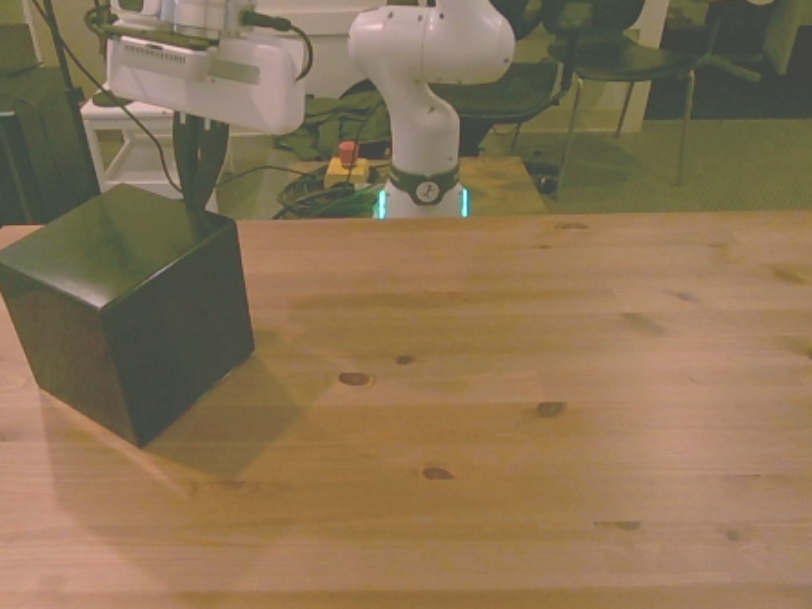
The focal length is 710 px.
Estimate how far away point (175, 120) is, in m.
0.665
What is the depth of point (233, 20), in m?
0.597
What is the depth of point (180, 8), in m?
0.586
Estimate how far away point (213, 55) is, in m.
0.619
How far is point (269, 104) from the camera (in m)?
0.606
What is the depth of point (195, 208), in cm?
68.7
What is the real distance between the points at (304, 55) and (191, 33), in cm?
9.9
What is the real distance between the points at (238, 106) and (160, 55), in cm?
9.3
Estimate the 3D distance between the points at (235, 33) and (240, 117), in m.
0.071
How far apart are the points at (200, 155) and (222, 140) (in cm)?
2.5
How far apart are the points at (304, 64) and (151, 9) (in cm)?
14.0
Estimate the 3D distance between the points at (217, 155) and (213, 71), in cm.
8.0
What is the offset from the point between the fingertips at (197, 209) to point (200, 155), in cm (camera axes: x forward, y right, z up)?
-3.6, 1.0, 4.8
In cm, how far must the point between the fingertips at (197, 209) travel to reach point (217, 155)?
6.2
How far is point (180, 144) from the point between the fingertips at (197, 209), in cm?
6.7
